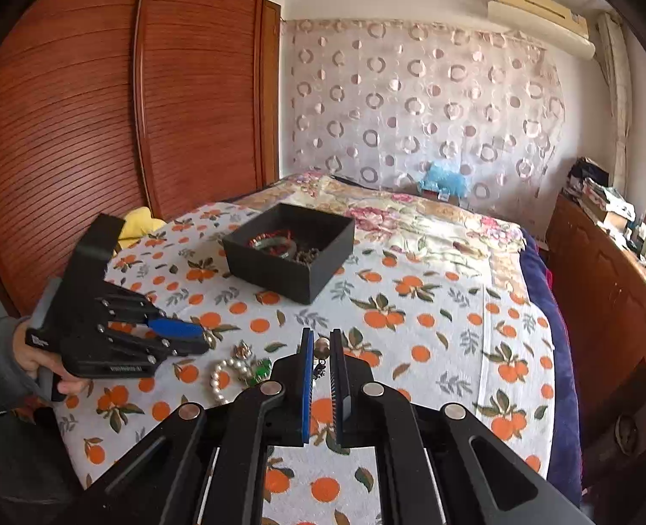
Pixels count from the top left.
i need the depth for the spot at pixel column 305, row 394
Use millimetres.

77 millimetres

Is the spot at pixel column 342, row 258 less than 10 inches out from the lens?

No

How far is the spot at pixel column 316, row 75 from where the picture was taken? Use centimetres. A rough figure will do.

184 centimetres

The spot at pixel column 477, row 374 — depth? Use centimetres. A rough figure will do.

21 centimetres

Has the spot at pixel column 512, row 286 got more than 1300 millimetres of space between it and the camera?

No

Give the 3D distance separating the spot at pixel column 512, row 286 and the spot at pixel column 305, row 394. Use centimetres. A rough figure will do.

99 centimetres

